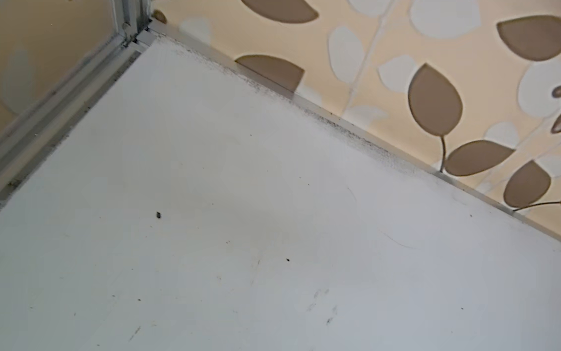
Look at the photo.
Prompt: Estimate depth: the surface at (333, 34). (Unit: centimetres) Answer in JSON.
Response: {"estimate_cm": 46.4}

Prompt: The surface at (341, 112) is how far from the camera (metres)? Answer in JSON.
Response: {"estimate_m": 0.537}

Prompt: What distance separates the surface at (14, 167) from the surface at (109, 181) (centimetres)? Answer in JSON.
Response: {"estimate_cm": 9.0}

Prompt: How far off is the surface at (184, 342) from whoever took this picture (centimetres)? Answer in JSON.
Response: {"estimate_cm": 29.8}

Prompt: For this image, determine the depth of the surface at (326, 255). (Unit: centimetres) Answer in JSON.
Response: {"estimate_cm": 38.2}

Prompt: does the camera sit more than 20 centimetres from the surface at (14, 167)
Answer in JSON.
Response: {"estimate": true}

